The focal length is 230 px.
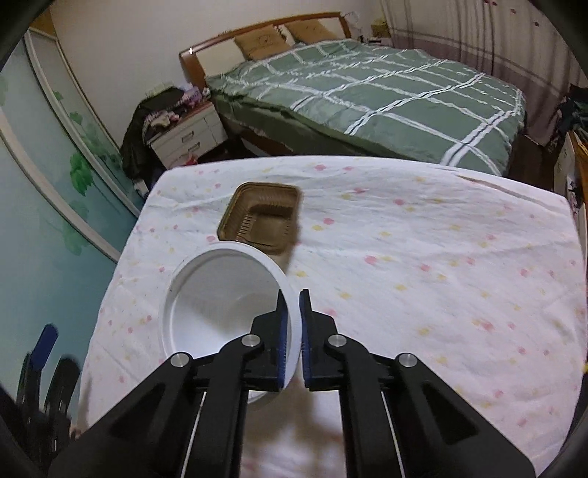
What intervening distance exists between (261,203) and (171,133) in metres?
1.671

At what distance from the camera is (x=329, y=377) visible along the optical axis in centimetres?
6.3

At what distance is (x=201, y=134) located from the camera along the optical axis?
1569 millimetres

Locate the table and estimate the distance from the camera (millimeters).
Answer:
(422,276), 166 millimeters

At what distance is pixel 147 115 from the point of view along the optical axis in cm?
125.1

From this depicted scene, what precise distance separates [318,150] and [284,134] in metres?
0.248

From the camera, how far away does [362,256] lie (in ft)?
0.626

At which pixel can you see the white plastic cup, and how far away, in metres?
(224, 313), 0.142 metres

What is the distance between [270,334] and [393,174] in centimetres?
20.0

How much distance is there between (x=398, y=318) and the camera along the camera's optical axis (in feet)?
0.503

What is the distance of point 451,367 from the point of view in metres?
0.118

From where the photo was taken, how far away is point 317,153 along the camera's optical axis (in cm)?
83.9

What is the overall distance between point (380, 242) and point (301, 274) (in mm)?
76

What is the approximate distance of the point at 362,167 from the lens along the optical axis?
0.224m

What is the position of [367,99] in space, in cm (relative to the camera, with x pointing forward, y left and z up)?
(76.4, -30.1, 56.8)

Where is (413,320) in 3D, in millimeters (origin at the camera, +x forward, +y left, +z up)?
(149, -92, -63)

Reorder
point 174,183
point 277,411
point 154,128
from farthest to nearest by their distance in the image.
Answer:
point 154,128 > point 174,183 > point 277,411

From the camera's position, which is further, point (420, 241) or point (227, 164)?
point (227, 164)

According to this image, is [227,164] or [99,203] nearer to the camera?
[227,164]
